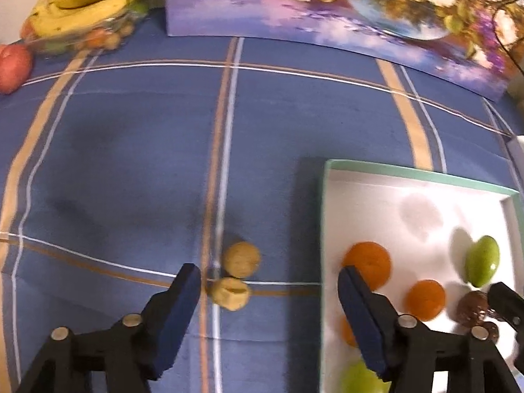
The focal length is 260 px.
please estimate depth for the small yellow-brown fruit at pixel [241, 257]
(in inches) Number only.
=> 6.9
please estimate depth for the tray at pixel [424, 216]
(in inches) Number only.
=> 8.9
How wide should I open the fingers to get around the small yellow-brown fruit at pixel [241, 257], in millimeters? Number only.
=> 26
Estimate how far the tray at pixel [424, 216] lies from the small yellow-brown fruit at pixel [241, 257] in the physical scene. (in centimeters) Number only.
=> 18.0
